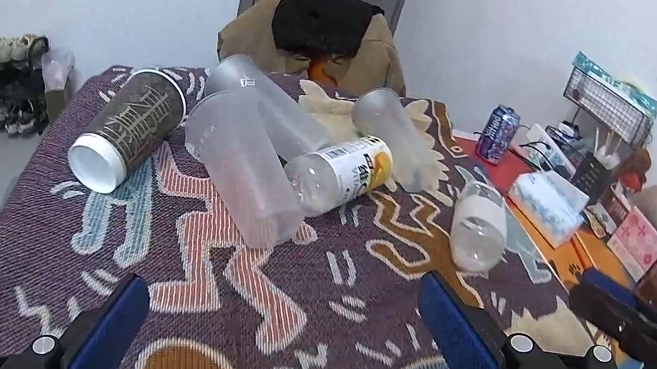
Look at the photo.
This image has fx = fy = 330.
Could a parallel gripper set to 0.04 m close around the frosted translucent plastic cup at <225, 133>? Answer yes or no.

no

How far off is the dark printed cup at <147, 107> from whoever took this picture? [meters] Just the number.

0.323

